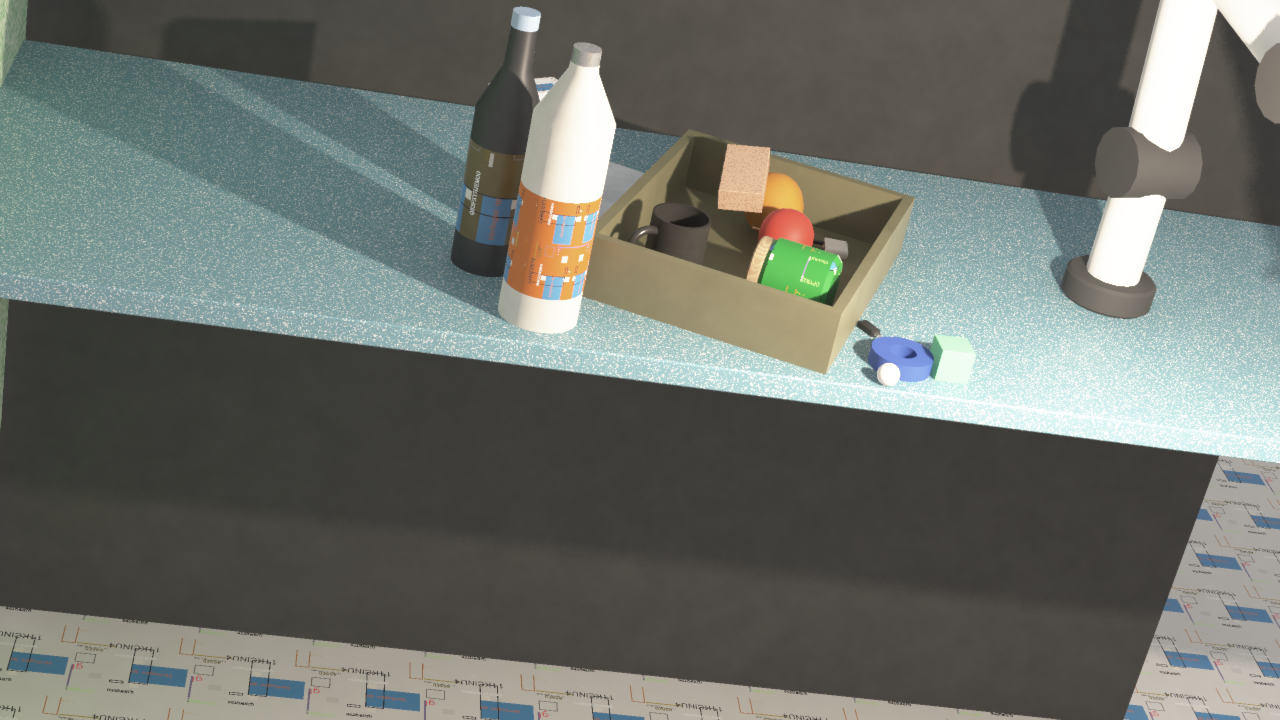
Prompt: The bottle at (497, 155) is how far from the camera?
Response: around 235 centimeters

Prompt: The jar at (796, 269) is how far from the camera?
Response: around 241 centimeters

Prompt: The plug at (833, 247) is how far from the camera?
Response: around 264 centimeters

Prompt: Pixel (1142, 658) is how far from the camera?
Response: around 348 centimeters

